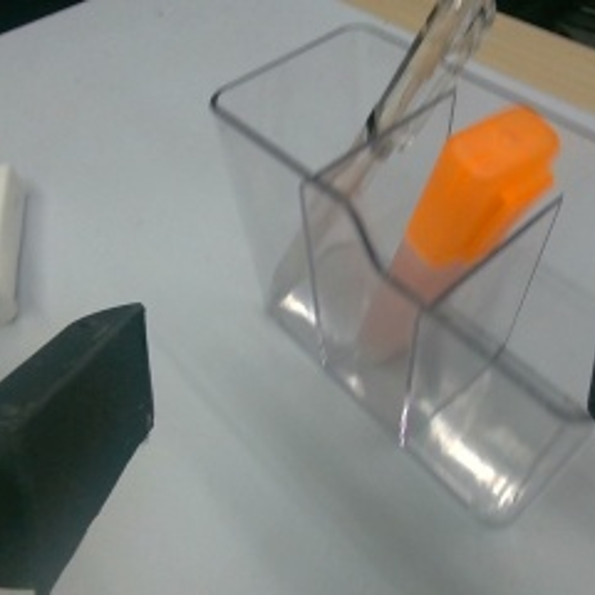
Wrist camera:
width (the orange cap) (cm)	2.1
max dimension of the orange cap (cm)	4.1
